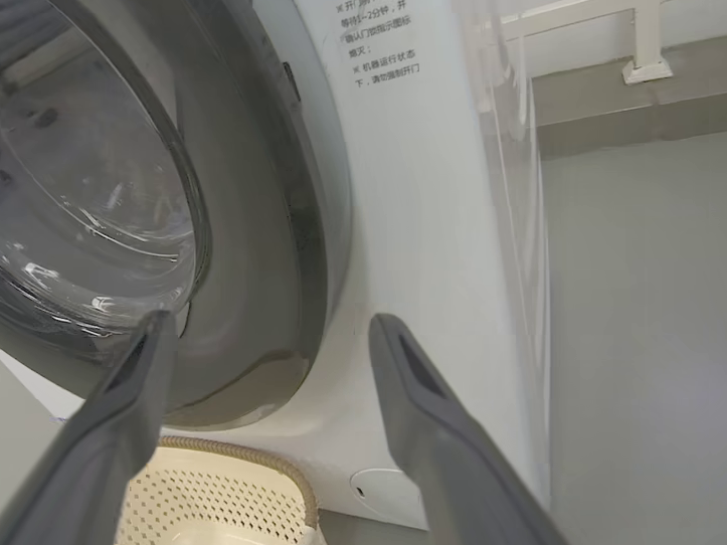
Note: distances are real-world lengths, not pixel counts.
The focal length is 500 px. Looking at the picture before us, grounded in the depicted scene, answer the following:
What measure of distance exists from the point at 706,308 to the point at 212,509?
0.56 metres

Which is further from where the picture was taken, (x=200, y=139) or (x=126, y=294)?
(x=126, y=294)

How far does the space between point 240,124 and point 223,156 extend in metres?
0.01

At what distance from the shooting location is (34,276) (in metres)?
0.37

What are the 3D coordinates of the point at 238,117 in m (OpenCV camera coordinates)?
(-0.040, -0.051, 0.153)

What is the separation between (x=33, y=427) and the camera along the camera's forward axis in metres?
0.70

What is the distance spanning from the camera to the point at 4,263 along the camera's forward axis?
363 mm

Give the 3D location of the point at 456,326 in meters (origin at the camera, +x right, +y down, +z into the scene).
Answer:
(0.042, 0.025, 0.249)

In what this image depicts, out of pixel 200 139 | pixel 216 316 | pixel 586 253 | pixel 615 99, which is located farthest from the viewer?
pixel 615 99

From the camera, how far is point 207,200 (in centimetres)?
18.2

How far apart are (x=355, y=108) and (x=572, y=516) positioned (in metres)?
0.42

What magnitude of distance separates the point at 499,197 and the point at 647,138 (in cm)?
71.4

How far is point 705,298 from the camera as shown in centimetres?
60.8

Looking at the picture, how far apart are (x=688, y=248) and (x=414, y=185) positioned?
1.940 feet

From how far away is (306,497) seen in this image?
1.285 feet

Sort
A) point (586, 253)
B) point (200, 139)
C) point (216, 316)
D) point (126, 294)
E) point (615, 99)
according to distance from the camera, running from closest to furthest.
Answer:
1. point (200, 139)
2. point (216, 316)
3. point (126, 294)
4. point (586, 253)
5. point (615, 99)

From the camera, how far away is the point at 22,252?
0.37 metres

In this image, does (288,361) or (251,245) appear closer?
(251,245)

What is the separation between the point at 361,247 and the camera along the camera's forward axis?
234 millimetres

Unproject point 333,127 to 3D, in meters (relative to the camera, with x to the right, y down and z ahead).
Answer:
(-0.012, -0.057, 0.191)

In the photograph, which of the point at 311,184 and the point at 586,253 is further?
the point at 586,253

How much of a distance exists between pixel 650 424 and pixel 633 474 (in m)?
0.06

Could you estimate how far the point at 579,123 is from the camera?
32.45 inches
